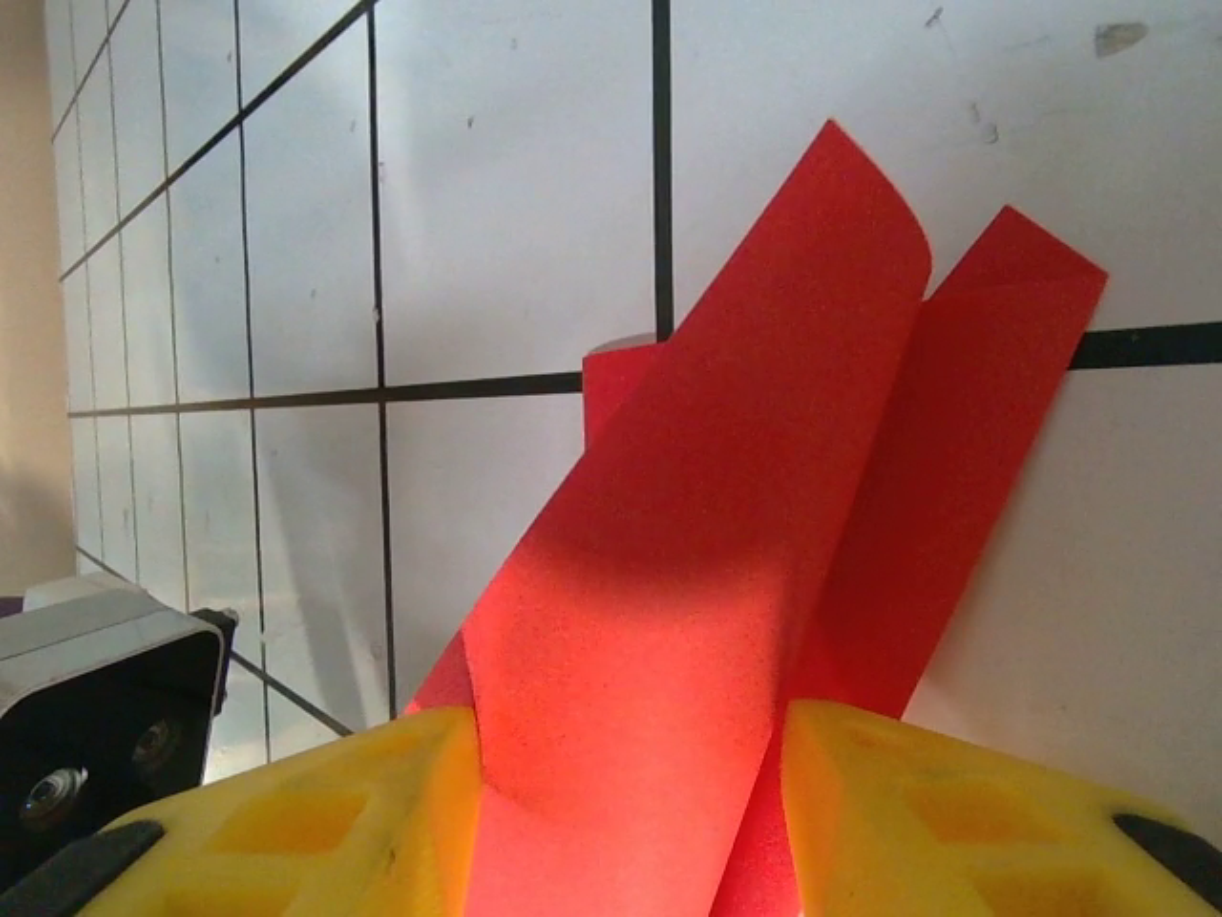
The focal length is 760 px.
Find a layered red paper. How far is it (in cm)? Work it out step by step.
Location: (760, 535)
Opposite edges: (570, 475), (929, 657)
Size in pixels = √((929 − 570)² + (657 − 475)²) = 402 px
True size ≈ 4.8 cm
Depth = focal length × true size / size in pixels = 760 × 4.8 / 402 = 9.1 cm
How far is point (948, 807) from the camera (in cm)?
7.1
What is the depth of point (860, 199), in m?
0.084
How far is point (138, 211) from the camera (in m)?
0.376
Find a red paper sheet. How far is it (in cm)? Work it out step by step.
Location: (631, 631)
Opposite edges: (560, 488), (821, 580)
Size in pixels = √((821 − 560)² + (580 − 488)²) = 277 px
True size ≈ 3.2 cm
Depth = focal length × true size / size in pixels = 760 × 3.2 / 277 = 8.8 cm
